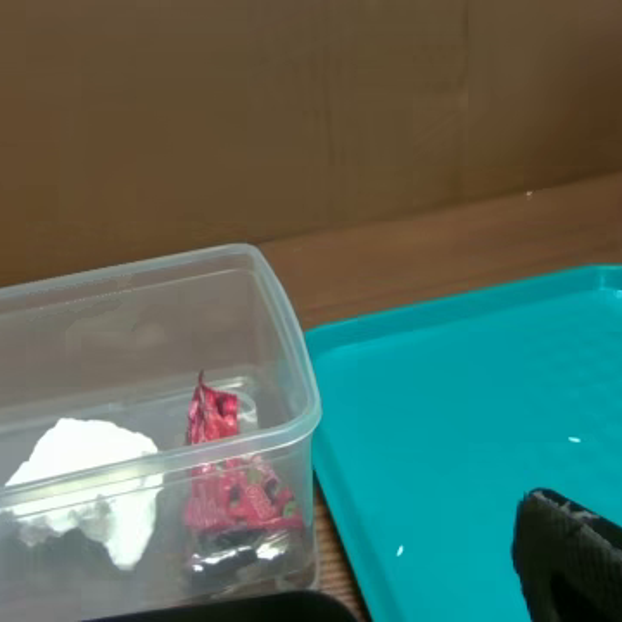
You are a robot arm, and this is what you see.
Prompt: The teal tray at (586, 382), left of the hand or right of it? Format: JSON
Response: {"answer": "right"}

Prompt: What is the forward (approach-axis) distance from the jaw tips to the teal tray? (Unit: inches) Format: JSON
Response: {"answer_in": 8.8}

